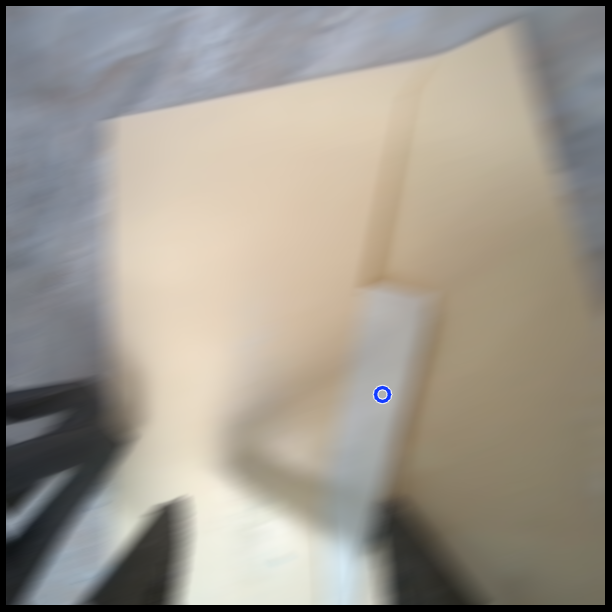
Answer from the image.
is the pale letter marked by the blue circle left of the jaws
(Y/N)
N
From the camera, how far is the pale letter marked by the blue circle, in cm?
9.3 cm
